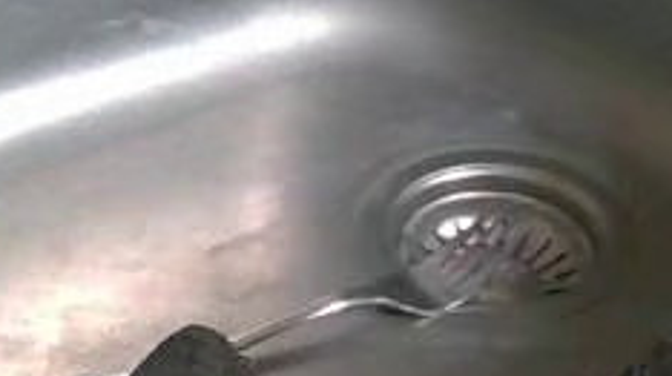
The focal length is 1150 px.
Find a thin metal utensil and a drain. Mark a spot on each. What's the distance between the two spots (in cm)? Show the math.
Thin metal utensil: at (486, 262), depth ≈ 44.6 cm
Drain: at (532, 216), depth ≈ 46.2 cm
Gap in the image plane ≈ 2.8 cm
Depth gap = 46.2 - 44.6 = 1.6 cm
Distance = √(gap in the image plane² + depth gap²) = √(2.8² + 1.6²) = 3.2 cm
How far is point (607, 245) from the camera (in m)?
0.451
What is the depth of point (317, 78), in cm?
50.9
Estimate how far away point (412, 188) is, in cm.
47.1
